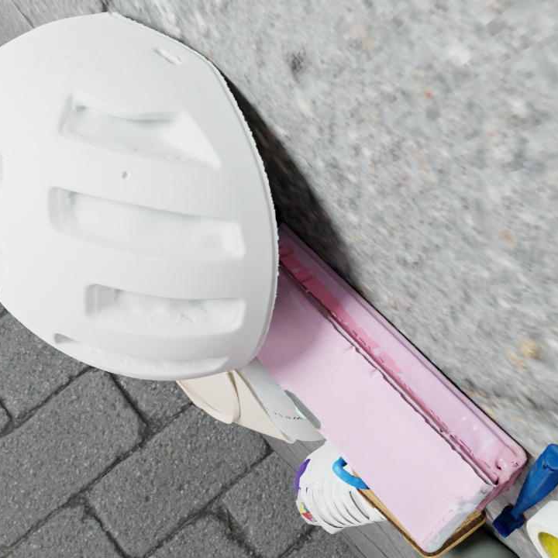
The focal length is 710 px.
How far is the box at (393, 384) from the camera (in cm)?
47.6
